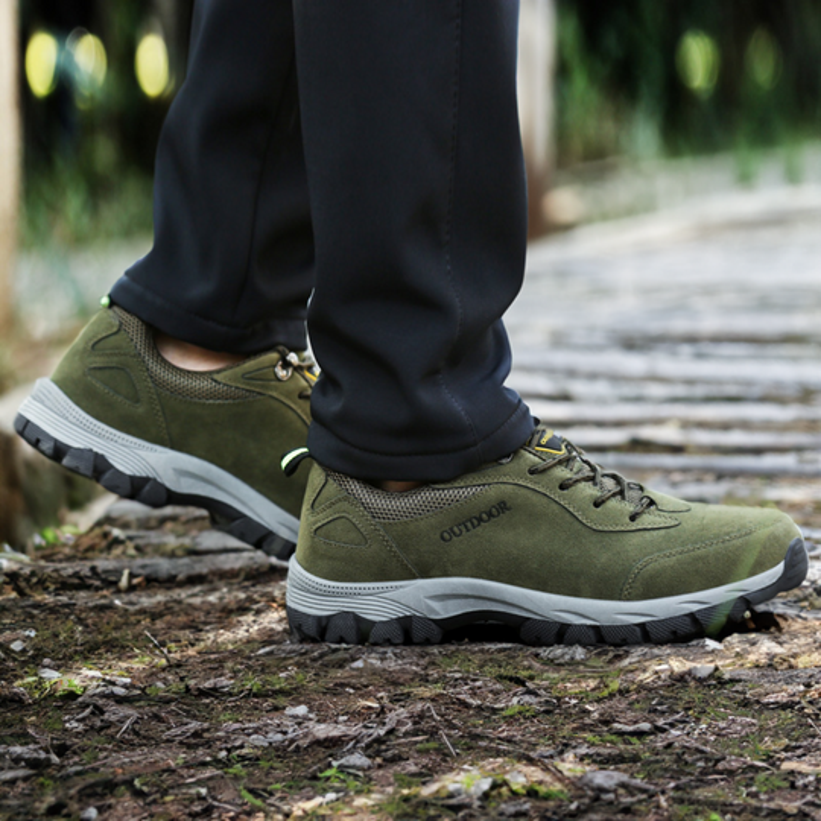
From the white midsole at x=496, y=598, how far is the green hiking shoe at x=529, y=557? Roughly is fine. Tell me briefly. Straight line: 31 mm.
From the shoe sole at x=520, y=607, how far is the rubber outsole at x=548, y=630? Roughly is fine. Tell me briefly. Straight line: 20 mm.
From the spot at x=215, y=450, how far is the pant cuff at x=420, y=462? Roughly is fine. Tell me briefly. Straight line: 177 mm.
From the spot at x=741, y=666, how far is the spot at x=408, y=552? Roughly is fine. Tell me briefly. Straight line: 199 mm.
